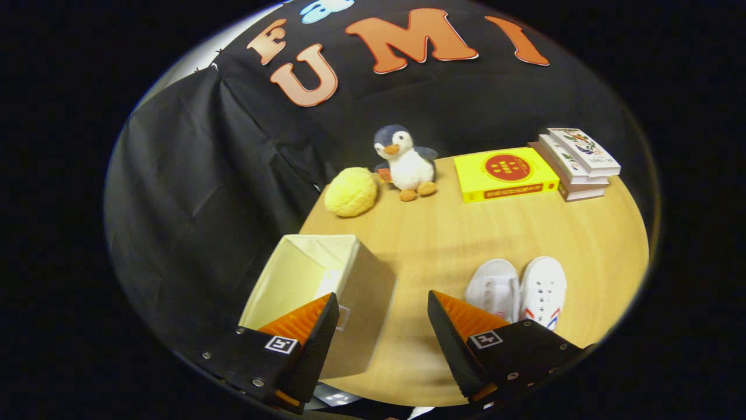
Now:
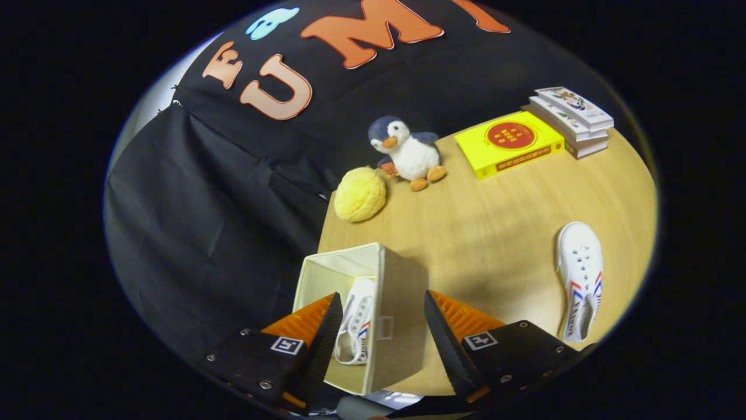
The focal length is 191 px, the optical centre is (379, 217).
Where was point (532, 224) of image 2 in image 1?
[504, 252]
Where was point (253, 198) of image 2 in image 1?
[251, 174]
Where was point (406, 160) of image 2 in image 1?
[402, 169]
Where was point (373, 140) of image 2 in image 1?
[377, 144]
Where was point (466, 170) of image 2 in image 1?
[455, 191]
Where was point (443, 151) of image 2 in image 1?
[439, 170]
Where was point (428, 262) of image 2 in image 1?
[397, 268]
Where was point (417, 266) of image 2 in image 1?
[386, 270]
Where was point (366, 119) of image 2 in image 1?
[377, 123]
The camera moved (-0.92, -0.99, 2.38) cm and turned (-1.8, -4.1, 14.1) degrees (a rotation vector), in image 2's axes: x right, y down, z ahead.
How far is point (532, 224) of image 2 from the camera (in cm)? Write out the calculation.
Same point in image 1: (504, 252)
Lens distortion: too large to triangulate
Depth by eye ~ 26.4 cm
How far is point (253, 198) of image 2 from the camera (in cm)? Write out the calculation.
Same point in image 1: (251, 174)
Lens distortion: too large to triangulate
Depth by eye ~ 79.5 cm
